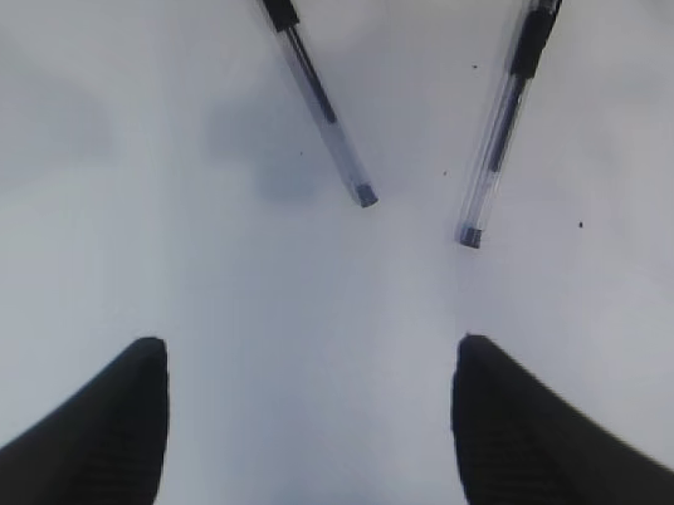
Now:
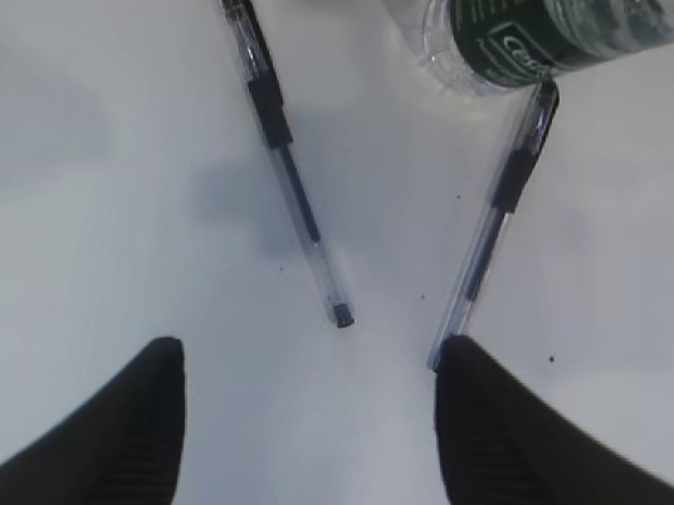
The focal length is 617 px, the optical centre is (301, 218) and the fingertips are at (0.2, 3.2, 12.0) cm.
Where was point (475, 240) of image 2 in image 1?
[495, 110]
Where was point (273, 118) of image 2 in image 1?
[277, 0]
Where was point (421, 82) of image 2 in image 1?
out of view
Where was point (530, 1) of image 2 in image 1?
out of view
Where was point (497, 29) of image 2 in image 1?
out of view
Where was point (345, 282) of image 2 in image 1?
[365, 162]
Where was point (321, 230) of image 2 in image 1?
[337, 112]
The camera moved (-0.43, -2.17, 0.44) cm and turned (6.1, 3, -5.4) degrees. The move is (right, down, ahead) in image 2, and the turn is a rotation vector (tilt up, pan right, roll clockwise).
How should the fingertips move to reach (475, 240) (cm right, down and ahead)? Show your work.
Match in image 1: (495, 110)
Lens distortion: small
With the camera's turn undone = (495, 110) rotated by (-6.1, -3, 5.4) degrees = (464, 194)
Parallax in y = 194 − 240 = -46 px
Pixels from centre = 194 − 218 = -24 px
Depth = (focal length × move down − pixels from centre × move ahead) / parallax = (617 × (-2.17) − (-24) × 0.44) / (-46) = (-1338.89 − (-10.56)) / (-46) = -1328.33 / (-46) = 28.9 cm
Right of the camera = (x − centre x) × depth / focal length = (475 − 301) × 28.9 / 617 = 8.2 cm
Down from the camera = (y − centre y) × depth / focal length = (240 − 218) × 28.9 / 617 = 1.0 cm
From the fingertips = (right, down, depth) − fingertips = (8.2, 1.0, 28.9) − (0.2, 3.2, 12.0) = (8.0, -2.2, 16.9) cm
If I closed now, would that point be between the fingertips? no
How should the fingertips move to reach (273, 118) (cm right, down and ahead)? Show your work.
Match in image 1: (277, 0)
Lens distortion: small
With the camera's turn undone = (277, 0) rotated by (-6.1, -3, 5.4) degrees = (263, 68)
Parallax in y = 68 − 118 = -50 px
Pixels from centre = 68 − 218 = -150 px
Depth = (focal length × move down − pixels from centre × move ahead) / parallax = (617 × (-2.17) − (-150) × 0.44) / (-50) = (-1338.89 − (-66)) / (-50) = -1272.89 / (-50) = 25.5 cm
Right of the camera = (x − centre x) × depth / focal length = (273 − 301) × 25.5 / 617 = -1.2 cm
Down from the camera = (y − centre y) × depth / focal length = (118 − 218) × 25.5 / 617 = -4.1 cm
From the fingertips = (right, down, depth) − fingertips = (-1.2, -4.1, 25.5) − (0.2, 3.2, 12.0) = (-1.4, -7.3, 13.5) cm
If I closed now, would that point be between the fingertips? no
